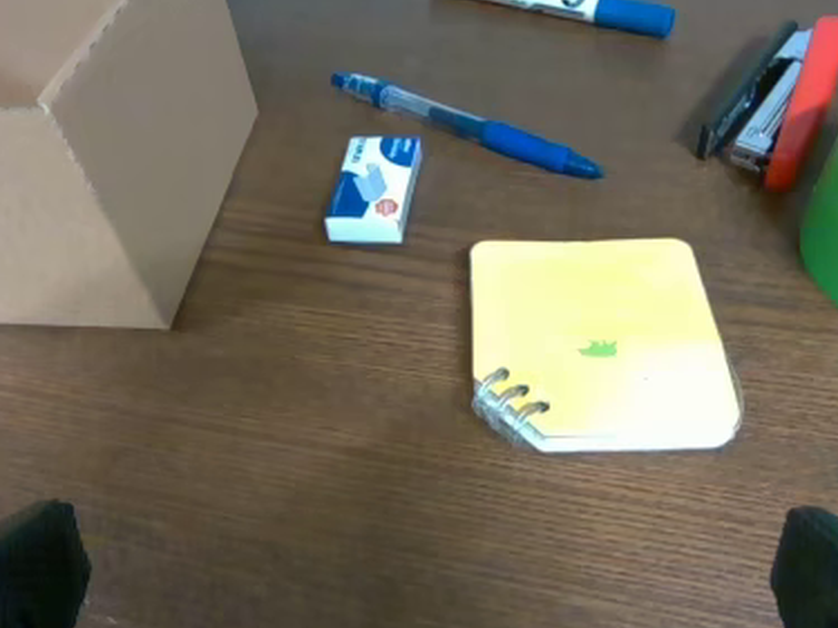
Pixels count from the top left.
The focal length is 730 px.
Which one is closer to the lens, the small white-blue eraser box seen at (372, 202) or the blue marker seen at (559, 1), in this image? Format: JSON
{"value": "small white-blue eraser box"}

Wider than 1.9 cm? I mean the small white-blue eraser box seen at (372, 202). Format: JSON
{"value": true}

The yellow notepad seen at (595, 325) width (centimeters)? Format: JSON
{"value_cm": 8.1}

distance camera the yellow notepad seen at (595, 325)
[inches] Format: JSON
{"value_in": 9.6}

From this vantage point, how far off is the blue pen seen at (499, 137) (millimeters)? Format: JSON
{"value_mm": 318}

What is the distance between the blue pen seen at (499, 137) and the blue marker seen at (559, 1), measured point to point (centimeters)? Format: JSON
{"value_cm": 11.3}

